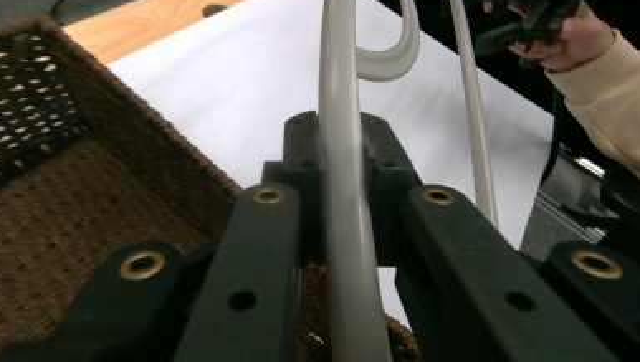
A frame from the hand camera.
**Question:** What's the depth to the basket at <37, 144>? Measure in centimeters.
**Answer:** 31.3 cm.

